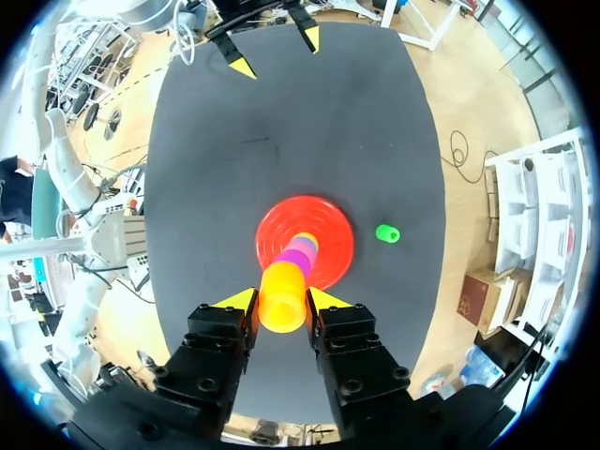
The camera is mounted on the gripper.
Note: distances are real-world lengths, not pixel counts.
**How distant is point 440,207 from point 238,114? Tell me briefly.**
distance from point 238,114 to point 440,207 is roughly 44.2 centimetres

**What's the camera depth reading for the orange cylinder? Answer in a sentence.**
The camera sees the orange cylinder at a depth of 10.0 centimetres.

